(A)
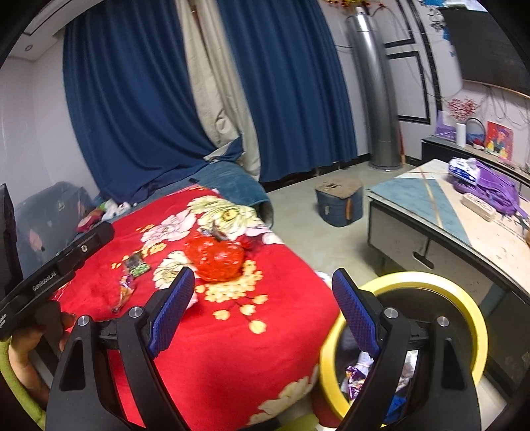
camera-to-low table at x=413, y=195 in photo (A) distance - 24.5in
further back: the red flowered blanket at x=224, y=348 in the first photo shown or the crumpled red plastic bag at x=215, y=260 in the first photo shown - the crumpled red plastic bag
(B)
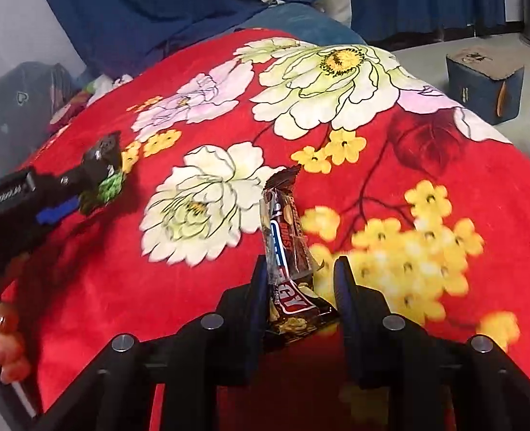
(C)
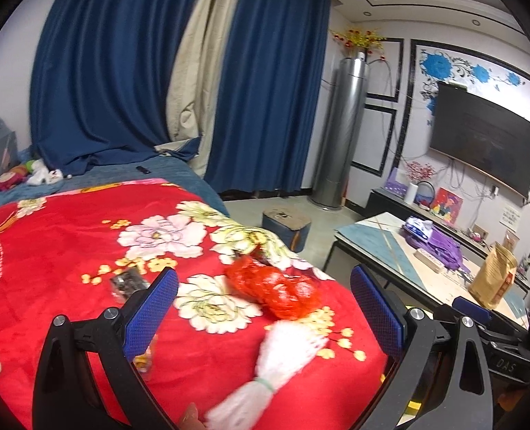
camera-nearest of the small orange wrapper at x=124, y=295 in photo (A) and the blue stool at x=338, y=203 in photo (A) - the small orange wrapper
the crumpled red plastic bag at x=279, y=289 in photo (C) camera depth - 10.2in
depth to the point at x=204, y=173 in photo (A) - 53.4in
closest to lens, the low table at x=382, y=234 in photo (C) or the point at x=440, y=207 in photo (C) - the low table at x=382, y=234 in photo (C)
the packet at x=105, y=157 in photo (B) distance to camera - 8.0in
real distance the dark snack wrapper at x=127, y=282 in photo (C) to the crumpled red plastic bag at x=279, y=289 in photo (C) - 8.0in
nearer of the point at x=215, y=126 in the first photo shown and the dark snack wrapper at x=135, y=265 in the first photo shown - the dark snack wrapper at x=135, y=265 in the first photo shown
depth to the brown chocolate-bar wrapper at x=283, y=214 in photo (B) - 4.8in
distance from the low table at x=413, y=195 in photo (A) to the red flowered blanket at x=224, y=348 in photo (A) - 31.2in
